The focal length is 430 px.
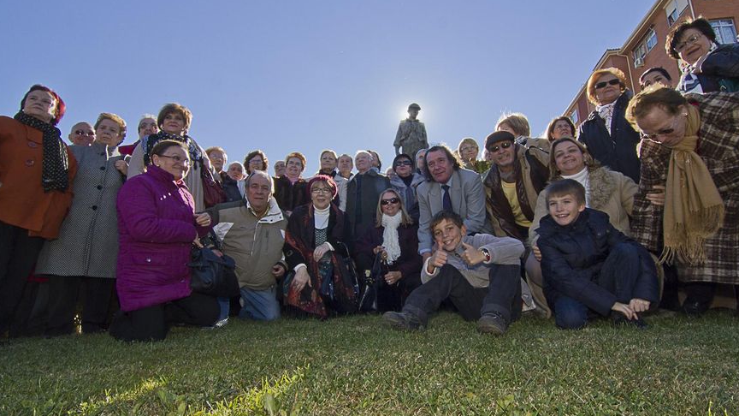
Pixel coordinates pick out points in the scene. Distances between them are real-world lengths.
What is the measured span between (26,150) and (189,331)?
7.88ft

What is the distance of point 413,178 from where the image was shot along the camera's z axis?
281 inches

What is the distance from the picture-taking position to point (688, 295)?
3.93 m

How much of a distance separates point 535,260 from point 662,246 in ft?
3.61

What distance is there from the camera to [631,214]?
4120 mm

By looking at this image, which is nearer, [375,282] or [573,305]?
[573,305]

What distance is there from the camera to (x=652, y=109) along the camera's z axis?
140 inches

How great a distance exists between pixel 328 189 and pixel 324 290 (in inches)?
53.2

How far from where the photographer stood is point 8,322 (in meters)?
4.16

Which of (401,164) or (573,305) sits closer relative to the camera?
(573,305)

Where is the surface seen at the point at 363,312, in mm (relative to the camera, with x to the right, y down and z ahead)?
(-77, 1261, 5236)

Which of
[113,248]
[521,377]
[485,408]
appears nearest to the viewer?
[485,408]

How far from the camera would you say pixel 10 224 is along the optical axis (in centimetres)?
406

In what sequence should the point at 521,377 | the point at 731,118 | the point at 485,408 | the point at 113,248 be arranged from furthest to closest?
1. the point at 113,248
2. the point at 731,118
3. the point at 521,377
4. the point at 485,408

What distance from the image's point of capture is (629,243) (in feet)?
12.2

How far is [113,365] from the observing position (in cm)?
279

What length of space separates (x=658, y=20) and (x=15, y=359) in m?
30.9

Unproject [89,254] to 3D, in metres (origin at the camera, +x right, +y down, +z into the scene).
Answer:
(-2.91, 0.48, 4.48)

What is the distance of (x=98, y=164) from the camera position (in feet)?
16.0

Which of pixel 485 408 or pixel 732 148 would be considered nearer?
pixel 485 408

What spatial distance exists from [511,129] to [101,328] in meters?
5.50

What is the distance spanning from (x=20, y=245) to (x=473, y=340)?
4295 mm

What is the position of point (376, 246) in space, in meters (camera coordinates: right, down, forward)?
(0.10, 0.51, 5.65)
